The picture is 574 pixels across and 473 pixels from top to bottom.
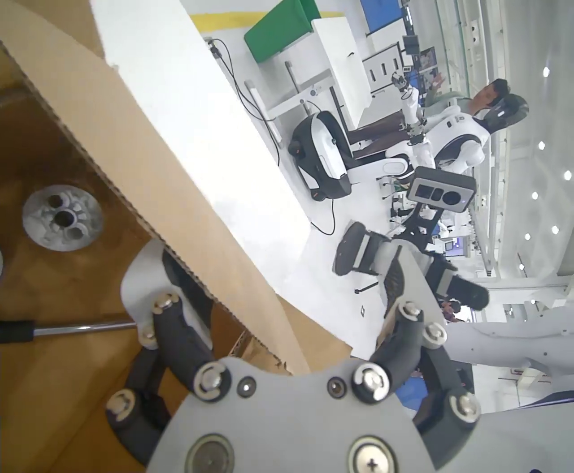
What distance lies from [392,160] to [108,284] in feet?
5.930

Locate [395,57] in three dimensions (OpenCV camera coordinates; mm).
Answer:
(1106, -1948, 2211)

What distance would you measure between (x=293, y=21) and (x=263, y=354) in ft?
5.718

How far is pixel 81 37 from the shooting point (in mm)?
108

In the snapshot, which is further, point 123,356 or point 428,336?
point 123,356

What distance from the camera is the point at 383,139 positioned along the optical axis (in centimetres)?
203.8

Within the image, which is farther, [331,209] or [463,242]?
[463,242]

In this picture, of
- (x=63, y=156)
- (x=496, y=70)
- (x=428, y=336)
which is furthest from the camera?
(x=496, y=70)

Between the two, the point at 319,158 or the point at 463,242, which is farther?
the point at 463,242

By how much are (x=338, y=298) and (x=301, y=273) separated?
69.8cm

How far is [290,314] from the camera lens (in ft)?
0.779

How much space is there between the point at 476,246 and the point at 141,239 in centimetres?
810.8

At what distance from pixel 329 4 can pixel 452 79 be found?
3657mm

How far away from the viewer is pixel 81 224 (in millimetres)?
182

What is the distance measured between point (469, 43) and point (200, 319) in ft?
22.758

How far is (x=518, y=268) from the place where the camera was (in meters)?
5.850

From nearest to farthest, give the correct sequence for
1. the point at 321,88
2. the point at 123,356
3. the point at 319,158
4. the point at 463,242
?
the point at 123,356 → the point at 321,88 → the point at 319,158 → the point at 463,242

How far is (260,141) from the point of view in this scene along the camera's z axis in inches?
19.70

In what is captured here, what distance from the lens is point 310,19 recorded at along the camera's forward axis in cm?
133.6

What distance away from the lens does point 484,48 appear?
3973mm

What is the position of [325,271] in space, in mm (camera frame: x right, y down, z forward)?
(324, 343, 2106)

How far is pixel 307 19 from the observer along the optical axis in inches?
46.92

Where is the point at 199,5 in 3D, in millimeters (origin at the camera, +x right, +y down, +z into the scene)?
(-562, -1380, 1171)
